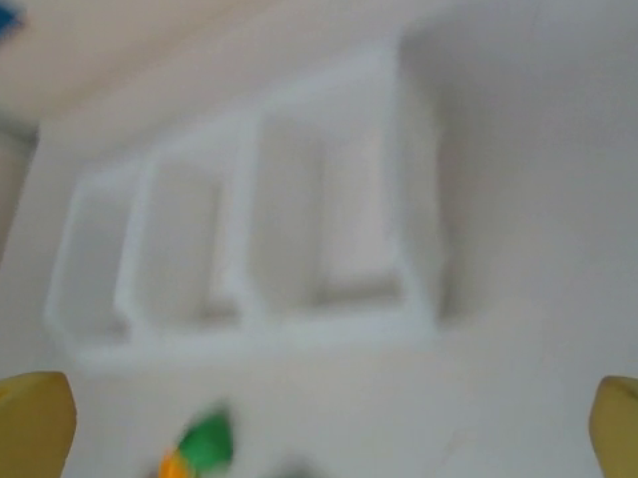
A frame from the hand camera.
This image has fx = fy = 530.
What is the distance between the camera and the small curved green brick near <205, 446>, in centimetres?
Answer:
37.5 centimetres
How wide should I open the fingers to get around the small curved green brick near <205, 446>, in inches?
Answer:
1.5 inches
